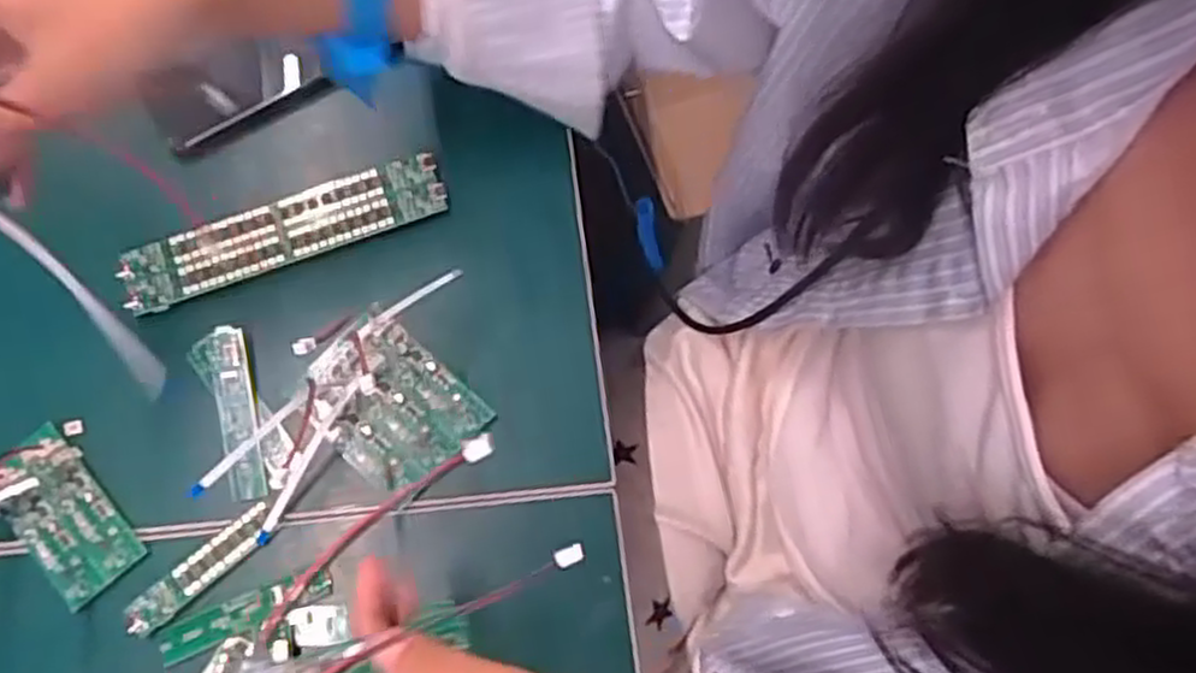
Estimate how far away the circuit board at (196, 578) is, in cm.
41.8
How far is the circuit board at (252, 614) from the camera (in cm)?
41.4
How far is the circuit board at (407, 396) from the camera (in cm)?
43.1
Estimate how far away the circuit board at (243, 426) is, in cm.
43.4
